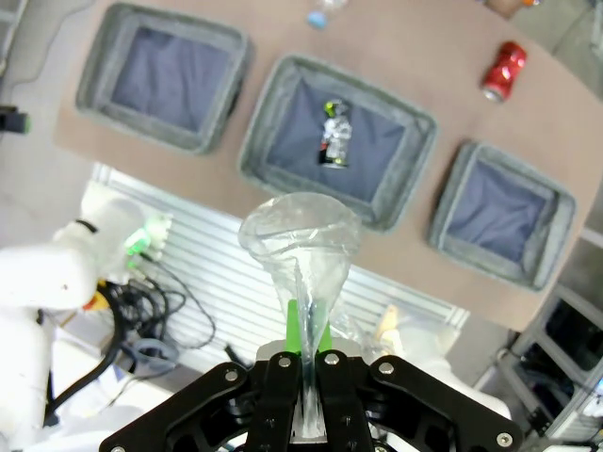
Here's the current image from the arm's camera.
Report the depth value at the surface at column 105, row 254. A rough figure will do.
630 mm
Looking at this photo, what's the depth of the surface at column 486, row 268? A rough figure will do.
628 mm
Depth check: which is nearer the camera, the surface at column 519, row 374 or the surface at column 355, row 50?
The surface at column 355, row 50
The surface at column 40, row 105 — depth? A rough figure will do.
1389 mm
